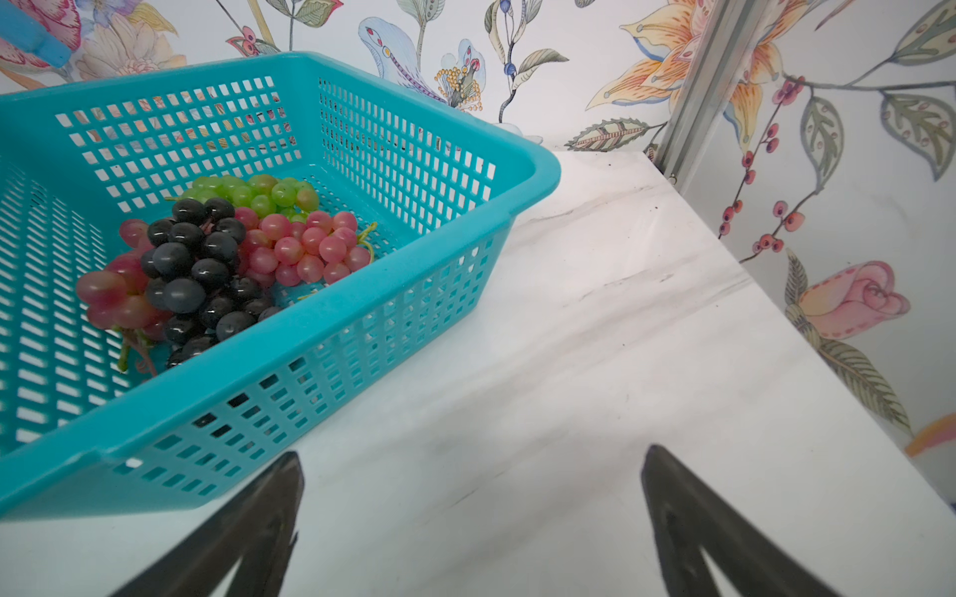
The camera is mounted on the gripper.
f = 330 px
How far are you from the teal basket near 538,170? Measure from the fingertips. (in centimeters) Roughly is fine. Leave out the unit.
=> 14
